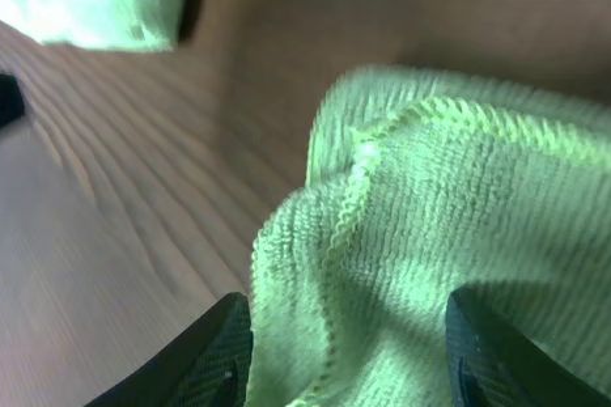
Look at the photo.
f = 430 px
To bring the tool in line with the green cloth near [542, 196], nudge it right.
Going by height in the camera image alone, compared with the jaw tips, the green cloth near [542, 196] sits higher.
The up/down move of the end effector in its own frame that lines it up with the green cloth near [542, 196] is 24 millimetres up.
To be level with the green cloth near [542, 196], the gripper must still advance 16 millimetres.
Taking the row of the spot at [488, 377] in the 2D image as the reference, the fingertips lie above it.
